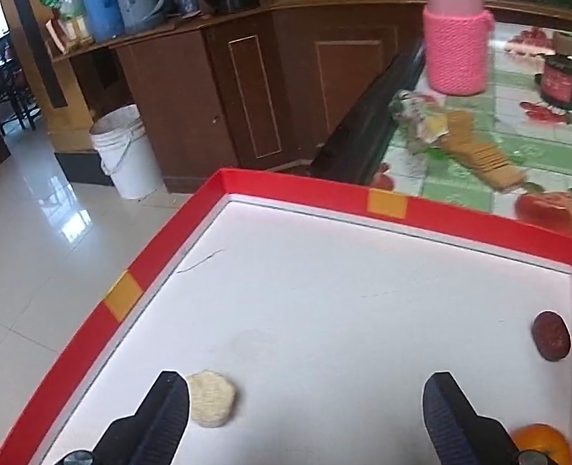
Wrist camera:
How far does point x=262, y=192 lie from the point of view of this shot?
1.0 feet.
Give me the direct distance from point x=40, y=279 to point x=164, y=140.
roughly 2.6 feet
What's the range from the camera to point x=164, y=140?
Roughly 5.4 feet.
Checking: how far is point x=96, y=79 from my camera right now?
Maybe 5.8 feet.
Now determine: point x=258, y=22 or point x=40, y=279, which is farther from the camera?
Point x=40, y=279, it's more distant.
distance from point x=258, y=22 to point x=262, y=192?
4.0 feet or so.
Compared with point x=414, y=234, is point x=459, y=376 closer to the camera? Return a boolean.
true
